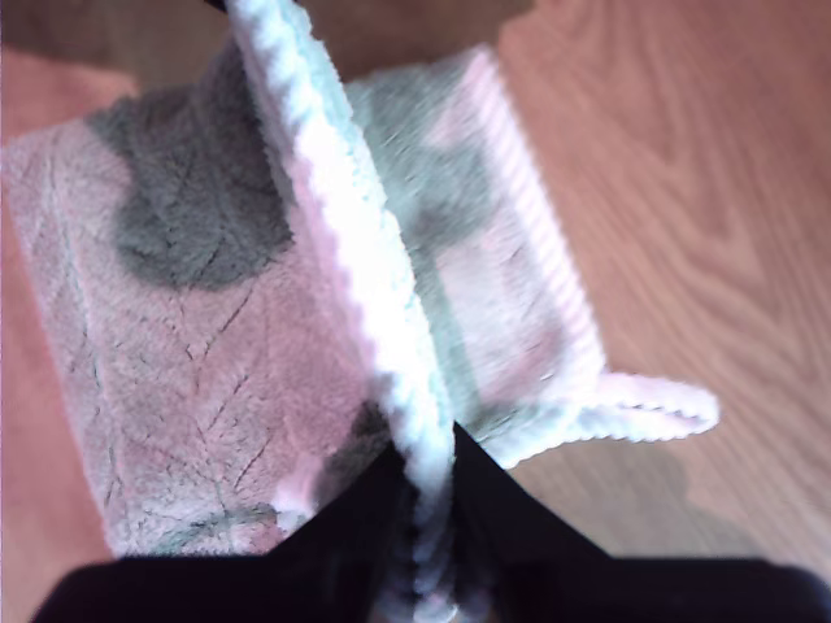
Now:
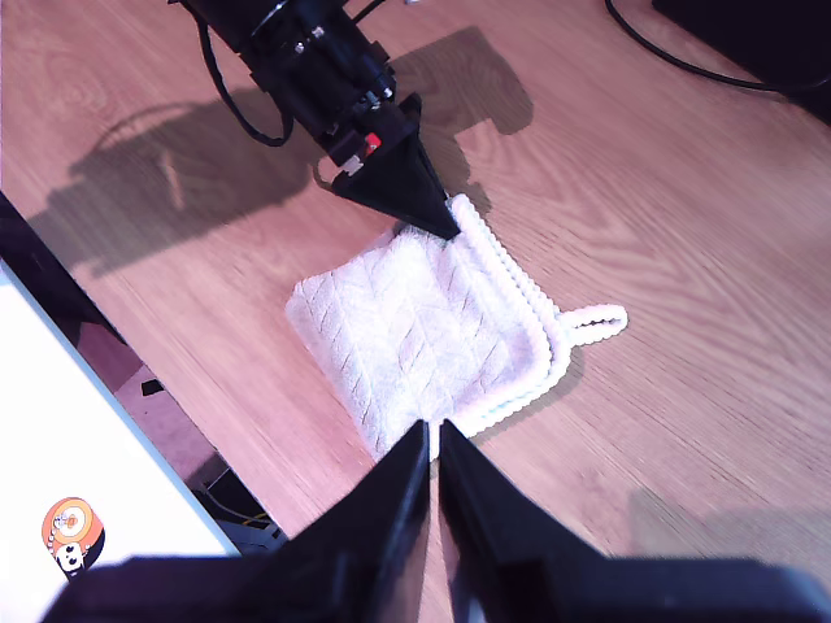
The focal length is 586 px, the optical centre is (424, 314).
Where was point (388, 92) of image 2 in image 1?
out of view
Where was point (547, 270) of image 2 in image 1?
[603, 278]
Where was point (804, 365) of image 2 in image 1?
out of view
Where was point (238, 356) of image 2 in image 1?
out of view
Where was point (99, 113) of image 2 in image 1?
out of view
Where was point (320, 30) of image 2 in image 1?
out of view
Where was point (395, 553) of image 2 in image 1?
on the gripper
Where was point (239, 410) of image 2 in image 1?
out of view
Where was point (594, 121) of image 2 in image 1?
[761, 45]
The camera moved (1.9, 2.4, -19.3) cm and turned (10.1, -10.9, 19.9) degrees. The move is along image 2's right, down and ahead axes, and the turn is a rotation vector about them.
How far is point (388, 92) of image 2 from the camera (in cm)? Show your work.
Same point in image 1: out of view, so can't triangulate
Estimated depth ≈ 32.2 cm
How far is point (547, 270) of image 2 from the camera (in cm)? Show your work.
Same point in image 1: (603, 278)
Lens distortion: small
With the camera's turn undone = (603, 278) rotated by (-10.1, 10.9, -19.9) degrees = (724, 297)
Shift in x = 724 − 547 = 177 px
Pixels from centre = 724 − 424 = 300 px
Depth = (focal length × move right − pixels from centre × move ahead) / shift = (586 × 1.9 − 300 × (-19.3)) / 177 = (1113.4 − (-5790)) / 177 = 6903.4 / 177 = 39.0 cm
